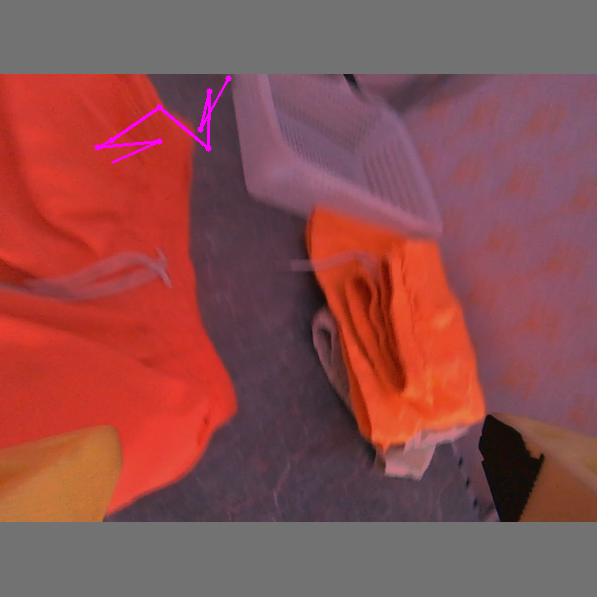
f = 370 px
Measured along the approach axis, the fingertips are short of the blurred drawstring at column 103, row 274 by 188 mm.
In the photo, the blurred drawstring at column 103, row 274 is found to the left of the gripper.
